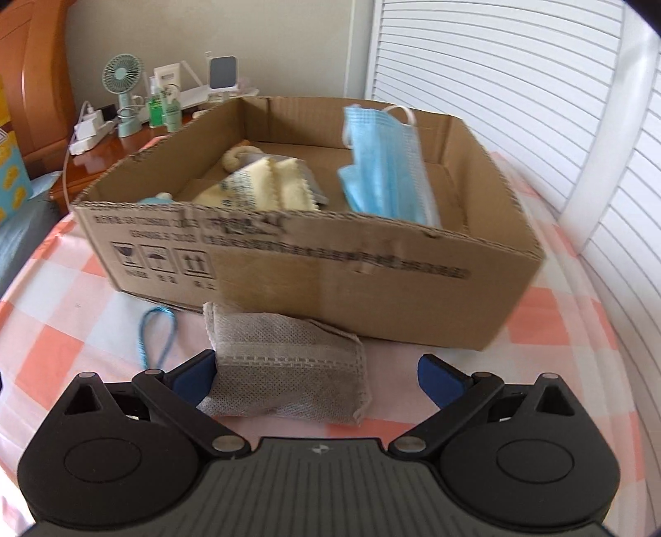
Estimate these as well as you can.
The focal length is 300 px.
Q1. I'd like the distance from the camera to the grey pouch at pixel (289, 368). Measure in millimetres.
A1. 131 mm

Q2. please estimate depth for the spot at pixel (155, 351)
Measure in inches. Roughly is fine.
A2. 6 in

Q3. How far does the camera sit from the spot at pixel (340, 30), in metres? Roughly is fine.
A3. 0.68 m

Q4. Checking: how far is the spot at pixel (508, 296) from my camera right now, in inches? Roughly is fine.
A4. 5 in

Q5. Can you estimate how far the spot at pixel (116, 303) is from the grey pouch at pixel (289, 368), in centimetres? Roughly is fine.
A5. 14 cm

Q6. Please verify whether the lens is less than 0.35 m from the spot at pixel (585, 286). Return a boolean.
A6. True

